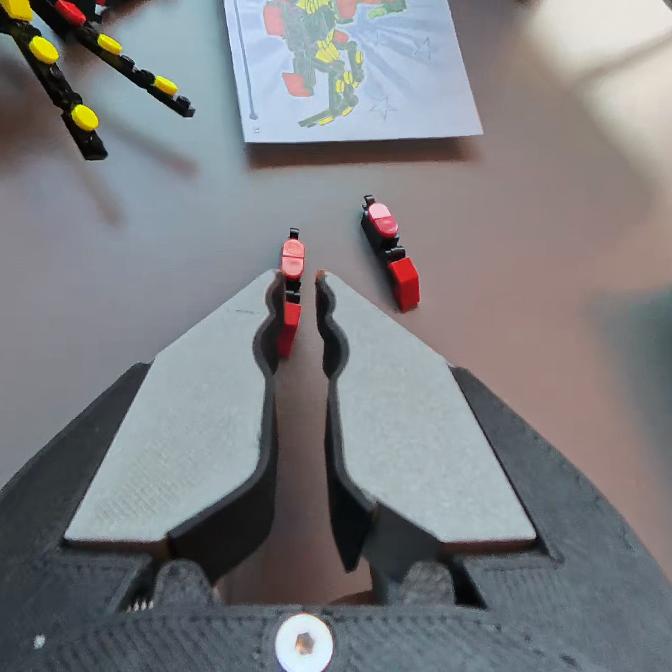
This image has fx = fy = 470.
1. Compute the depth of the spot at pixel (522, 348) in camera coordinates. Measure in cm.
18.6 centimeters
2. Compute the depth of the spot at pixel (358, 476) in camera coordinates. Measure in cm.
7.4 centimeters
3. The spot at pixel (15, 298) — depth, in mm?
148 millimeters
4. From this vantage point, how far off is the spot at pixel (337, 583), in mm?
145 millimeters
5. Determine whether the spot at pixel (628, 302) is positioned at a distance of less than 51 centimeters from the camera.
Yes
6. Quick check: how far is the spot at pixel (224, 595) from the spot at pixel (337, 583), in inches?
1.3 inches
